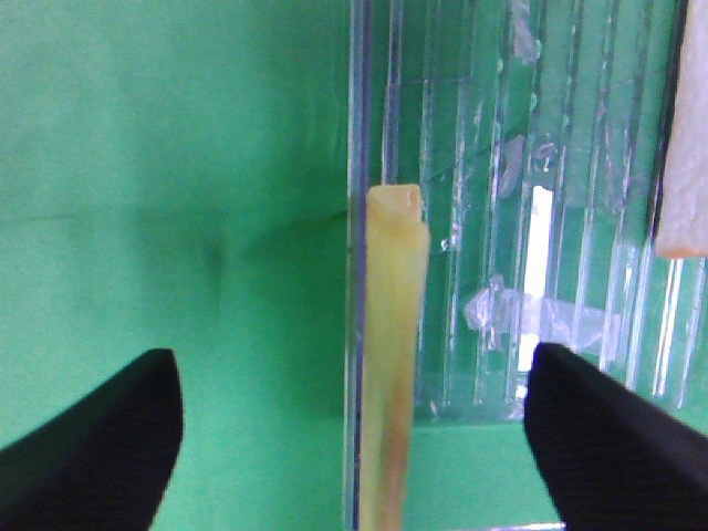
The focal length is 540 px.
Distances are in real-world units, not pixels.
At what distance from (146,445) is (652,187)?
0.165 meters

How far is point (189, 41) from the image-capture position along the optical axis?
15.6 centimetres

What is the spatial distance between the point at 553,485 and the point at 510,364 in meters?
0.081

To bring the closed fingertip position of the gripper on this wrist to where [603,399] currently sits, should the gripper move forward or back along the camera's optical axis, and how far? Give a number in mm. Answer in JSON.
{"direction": "back", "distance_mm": 29}

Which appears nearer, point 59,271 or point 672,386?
point 59,271

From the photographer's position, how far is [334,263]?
175 mm

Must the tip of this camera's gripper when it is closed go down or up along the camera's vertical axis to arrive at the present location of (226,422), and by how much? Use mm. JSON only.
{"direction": "down", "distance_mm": 28}

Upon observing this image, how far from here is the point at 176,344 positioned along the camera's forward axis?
17.4 centimetres

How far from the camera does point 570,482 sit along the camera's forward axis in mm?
101

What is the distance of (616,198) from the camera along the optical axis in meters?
0.181

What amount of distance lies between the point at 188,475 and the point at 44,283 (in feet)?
0.255

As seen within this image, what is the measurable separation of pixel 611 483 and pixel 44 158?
160 mm

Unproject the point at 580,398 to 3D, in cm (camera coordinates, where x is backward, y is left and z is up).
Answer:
(-9.6, -4.0, -2.8)

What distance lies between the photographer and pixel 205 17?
0.509 ft

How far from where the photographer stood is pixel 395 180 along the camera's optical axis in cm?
17.0

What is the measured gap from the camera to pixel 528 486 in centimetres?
20.1

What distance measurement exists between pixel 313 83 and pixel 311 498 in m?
0.139

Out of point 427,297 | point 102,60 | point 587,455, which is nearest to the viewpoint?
point 587,455

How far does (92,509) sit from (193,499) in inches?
4.53

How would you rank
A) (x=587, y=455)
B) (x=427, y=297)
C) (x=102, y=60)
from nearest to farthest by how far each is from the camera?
1. (x=587, y=455)
2. (x=102, y=60)
3. (x=427, y=297)

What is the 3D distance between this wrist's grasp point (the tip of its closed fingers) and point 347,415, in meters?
0.071

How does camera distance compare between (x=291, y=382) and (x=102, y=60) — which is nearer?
(x=102, y=60)

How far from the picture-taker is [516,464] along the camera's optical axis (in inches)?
7.81

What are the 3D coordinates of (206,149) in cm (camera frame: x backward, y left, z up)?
(-16.3, 4.3, 2.7)

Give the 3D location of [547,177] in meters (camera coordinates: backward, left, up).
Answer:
(-0.177, -0.063, 0.021)

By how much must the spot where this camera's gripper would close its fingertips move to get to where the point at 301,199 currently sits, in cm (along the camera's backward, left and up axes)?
(-4.8, 1.6, 4.5)

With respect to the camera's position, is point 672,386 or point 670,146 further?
point 672,386
